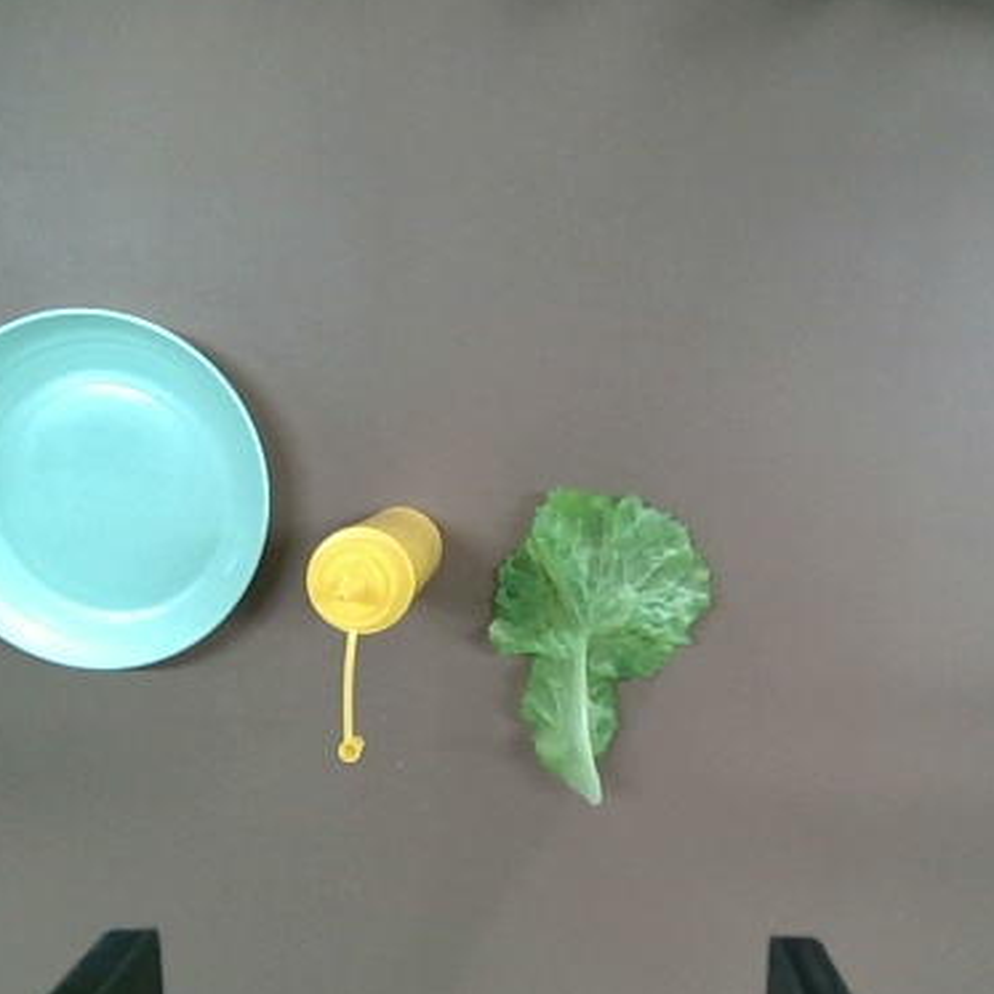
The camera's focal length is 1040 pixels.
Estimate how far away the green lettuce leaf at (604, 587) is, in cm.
59.5
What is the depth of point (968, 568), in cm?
59.1
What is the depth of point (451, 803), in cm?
62.0
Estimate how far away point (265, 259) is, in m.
0.57
